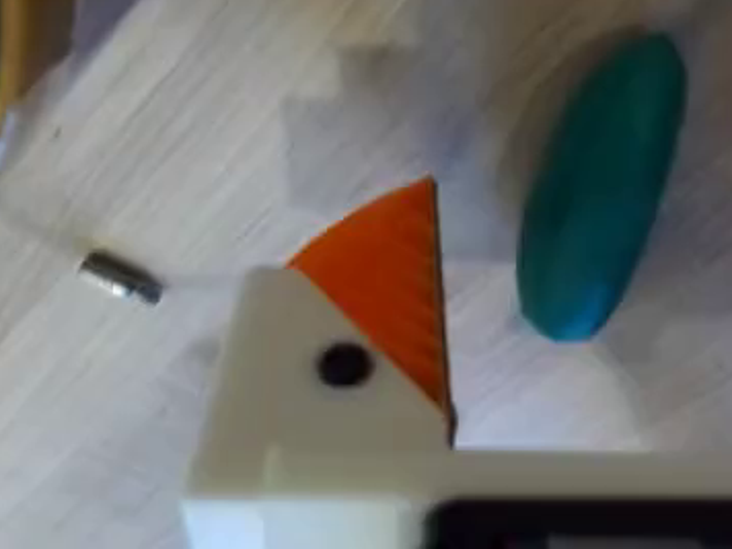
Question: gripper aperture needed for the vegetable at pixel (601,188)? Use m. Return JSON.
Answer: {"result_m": 0.031}

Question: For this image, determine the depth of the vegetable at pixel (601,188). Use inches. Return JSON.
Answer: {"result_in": 7.0}

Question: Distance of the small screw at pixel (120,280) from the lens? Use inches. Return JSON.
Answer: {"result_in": 8.9}

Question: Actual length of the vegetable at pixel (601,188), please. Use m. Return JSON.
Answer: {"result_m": 0.087}

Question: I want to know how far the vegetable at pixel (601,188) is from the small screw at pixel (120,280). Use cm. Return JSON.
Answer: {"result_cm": 14.7}

